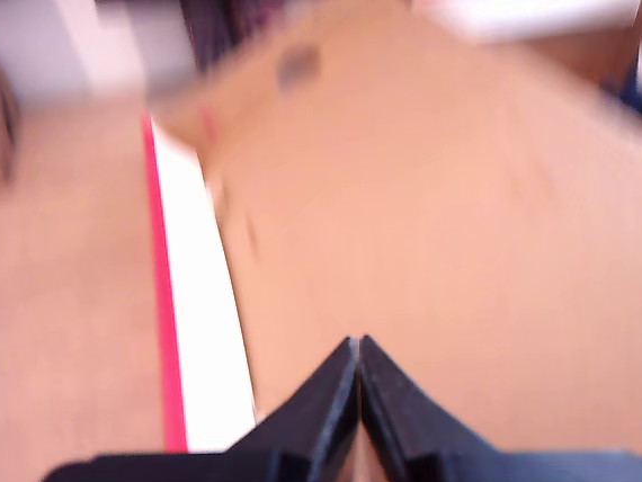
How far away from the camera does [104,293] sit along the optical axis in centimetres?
33.5

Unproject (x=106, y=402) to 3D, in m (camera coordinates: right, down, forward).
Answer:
(-0.111, 0.084, 0.270)

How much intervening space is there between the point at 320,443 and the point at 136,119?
0.505m

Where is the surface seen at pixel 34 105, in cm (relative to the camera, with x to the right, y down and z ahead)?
(-27.3, -13.0, 50.3)

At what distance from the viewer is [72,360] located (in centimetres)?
29.3

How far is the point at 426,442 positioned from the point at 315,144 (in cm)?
27.5

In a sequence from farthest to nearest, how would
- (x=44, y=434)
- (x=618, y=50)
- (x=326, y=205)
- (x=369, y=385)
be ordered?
(x=618, y=50) > (x=326, y=205) > (x=44, y=434) > (x=369, y=385)

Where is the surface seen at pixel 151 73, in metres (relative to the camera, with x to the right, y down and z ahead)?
(-0.165, -0.164, 0.510)

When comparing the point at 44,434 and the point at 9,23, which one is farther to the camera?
the point at 9,23

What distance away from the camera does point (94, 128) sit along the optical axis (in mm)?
515

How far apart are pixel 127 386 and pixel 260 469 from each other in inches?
9.64

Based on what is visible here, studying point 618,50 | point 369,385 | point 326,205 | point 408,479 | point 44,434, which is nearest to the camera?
point 408,479

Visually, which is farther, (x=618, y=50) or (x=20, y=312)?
(x=618, y=50)

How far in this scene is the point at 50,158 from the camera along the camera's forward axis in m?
0.476

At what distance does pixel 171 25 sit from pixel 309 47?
187 millimetres

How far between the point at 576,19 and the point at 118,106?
0.424 metres

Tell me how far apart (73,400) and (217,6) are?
0.294 metres

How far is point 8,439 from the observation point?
258 millimetres

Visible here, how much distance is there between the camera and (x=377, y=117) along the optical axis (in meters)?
0.326

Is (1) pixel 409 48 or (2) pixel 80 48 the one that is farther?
(2) pixel 80 48

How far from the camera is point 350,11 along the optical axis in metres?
0.360

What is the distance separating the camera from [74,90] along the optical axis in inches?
19.79

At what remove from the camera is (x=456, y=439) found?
80 millimetres
